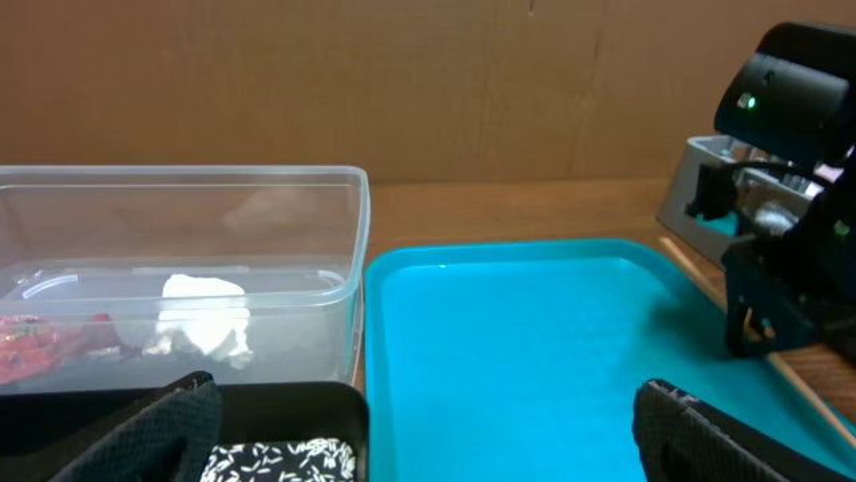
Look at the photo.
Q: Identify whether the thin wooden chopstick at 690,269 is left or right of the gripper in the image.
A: right
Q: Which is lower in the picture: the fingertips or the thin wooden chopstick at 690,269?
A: the fingertips
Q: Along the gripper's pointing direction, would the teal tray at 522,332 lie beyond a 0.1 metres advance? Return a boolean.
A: true
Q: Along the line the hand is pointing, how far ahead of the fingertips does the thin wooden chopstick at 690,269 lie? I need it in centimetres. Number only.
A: 32.2
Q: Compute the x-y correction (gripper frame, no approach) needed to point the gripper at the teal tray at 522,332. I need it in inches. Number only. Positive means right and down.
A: [3.0, 5.9]
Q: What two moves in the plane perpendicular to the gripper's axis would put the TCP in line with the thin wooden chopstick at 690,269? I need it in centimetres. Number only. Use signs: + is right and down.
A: [27.3, 15.2]
